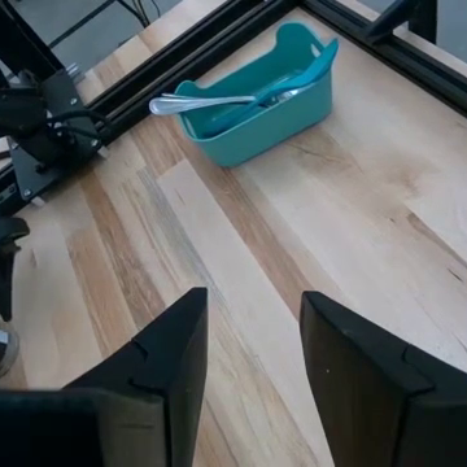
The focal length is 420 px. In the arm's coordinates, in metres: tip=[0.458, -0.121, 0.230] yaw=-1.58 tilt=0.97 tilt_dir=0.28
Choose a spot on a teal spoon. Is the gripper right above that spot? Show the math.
Teal spoon: at (263, 97)
Where the gripper would land: (361, 426)
Error right in the image ≈ -0.039 m
Error up in the image ≈ 0.309 m
Image right, in the arm's axes = (cos(yaw), sin(yaw)) = (cos(-1.58), sin(-1.58)) = (-0.009, -1.000)
Image up, in the arm's axes = (-sin(yaw), cos(yaw)) = (1.000, -0.009)
Move = error right × image right + error up × image up = -0.039 × (-0.009, -1.000) + 0.309 × (1.000, -0.009) = (0.309, 0.036) m
Target = tip + move = (0.458, -0.121) + (0.309, 0.036) = (0.767, -0.085) m
Length of the move = √(0.309² + 0.036²) = 0.311 m
Lined up (within 0.02 m)? 0.311 ≥ 0.02, so no
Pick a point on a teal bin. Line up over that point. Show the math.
Teal bin: at (284, 118)
Where the gripper would land: (361, 426)
Error right in the image ≈ -0.020 m
Error up in the image ≈ 0.270 m
Image right, in the arm's axes = (cos(yaw), sin(yaw)) = (cos(-1.58), sin(-1.58)) = (-0.009, -1.000)
Image up, in the arm's axes = (-sin(yaw), cos(yaw)) = (1.000, -0.009)
Move = error right × image right + error up × image up = -0.020 × (-0.009, -1.000) + 0.270 × (1.000, -0.009) = (0.270, 0.018) m
Target = tip + move = (0.458, -0.121) + (0.270, 0.018) = (0.728, -0.103) m
Length of the move = √(0.270² + 0.018²) = 0.271 m
Lined up to begin with (within 0.02 m)? 0.271 ≥ 0.02, so no
